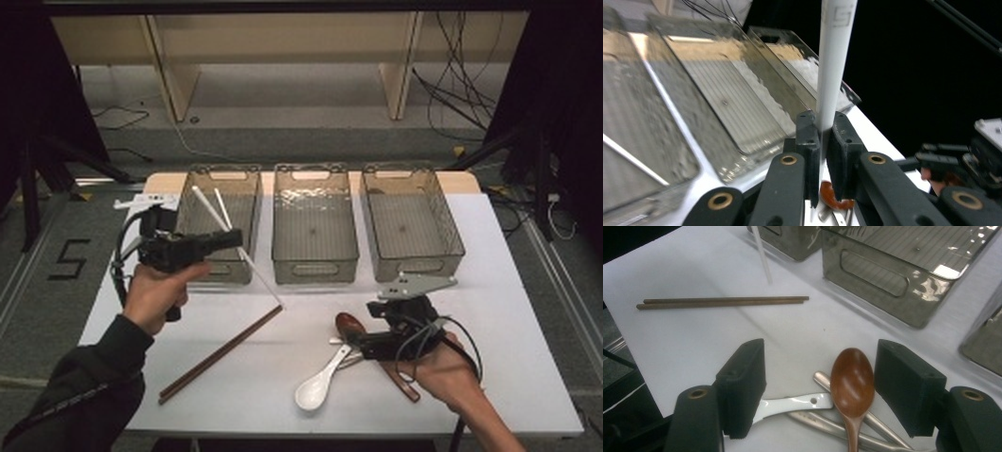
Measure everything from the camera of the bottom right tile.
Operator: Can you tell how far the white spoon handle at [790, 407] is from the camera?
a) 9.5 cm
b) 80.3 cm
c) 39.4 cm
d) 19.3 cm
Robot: d) 19.3 cm
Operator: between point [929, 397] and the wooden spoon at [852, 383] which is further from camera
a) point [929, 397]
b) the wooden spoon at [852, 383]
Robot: b) the wooden spoon at [852, 383]
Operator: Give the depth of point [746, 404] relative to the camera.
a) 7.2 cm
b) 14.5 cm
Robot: a) 7.2 cm
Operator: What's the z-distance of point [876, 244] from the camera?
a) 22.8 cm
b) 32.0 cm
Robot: b) 32.0 cm
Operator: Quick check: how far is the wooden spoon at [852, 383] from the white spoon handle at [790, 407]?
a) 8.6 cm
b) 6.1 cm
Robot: b) 6.1 cm
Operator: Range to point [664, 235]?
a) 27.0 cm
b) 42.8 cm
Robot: b) 42.8 cm
